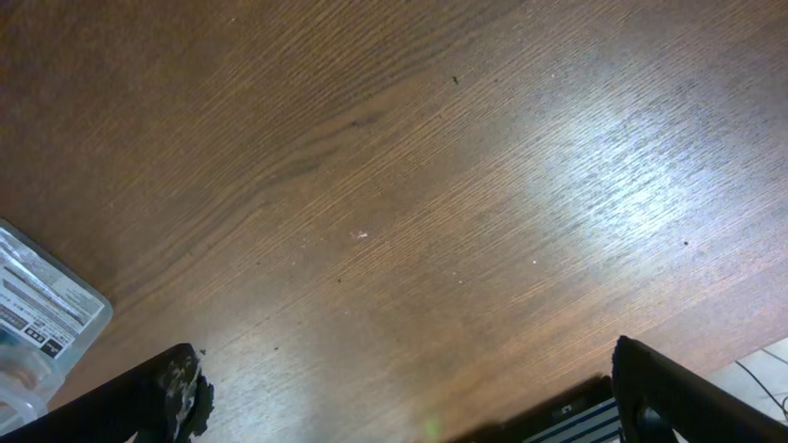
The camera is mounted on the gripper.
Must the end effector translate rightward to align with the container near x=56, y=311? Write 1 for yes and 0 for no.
0
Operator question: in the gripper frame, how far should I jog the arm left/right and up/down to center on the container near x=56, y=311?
The in-plane displacement from the gripper axis to the container near x=56, y=311 amounts to 22.8 centimetres to the left and 9.7 centimetres down.
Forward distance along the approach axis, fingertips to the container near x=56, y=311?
In the gripper's forward direction, the gap from the tips to the container near x=56, y=311 measures 14.5 centimetres.
